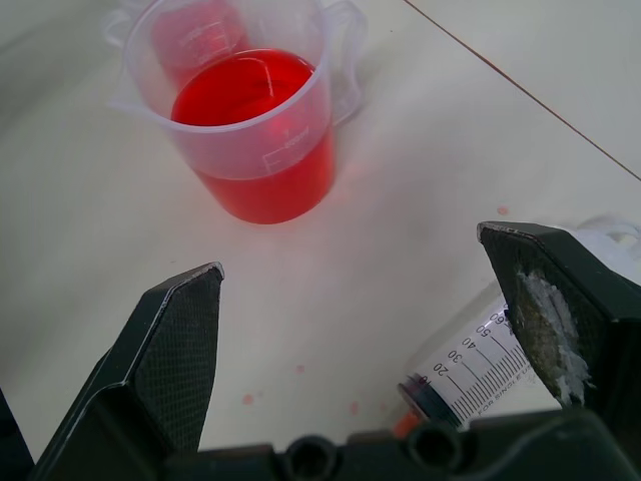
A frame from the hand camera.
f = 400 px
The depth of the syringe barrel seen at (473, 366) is 19 cm.
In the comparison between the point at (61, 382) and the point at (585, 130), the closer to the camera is the point at (61, 382).
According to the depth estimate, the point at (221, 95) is 23 cm from the camera.
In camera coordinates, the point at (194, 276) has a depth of 9 cm.
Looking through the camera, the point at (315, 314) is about 23 cm away.
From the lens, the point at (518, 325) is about 8 cm away.
